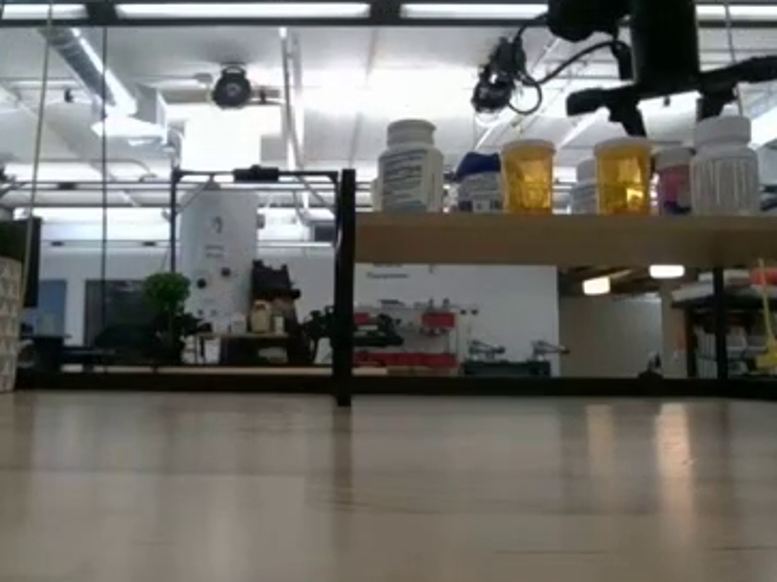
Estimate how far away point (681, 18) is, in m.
0.620
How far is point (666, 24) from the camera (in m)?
0.626
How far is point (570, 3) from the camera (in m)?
0.692
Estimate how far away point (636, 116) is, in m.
0.657
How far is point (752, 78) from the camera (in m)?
0.610
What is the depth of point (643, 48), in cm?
64.4
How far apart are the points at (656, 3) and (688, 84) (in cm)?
8.0
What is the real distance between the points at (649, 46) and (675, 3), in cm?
3.9
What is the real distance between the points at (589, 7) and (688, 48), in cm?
10.2
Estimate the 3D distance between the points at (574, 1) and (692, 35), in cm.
11.5
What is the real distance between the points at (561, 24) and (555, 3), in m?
0.023
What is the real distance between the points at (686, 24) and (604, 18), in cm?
8.2
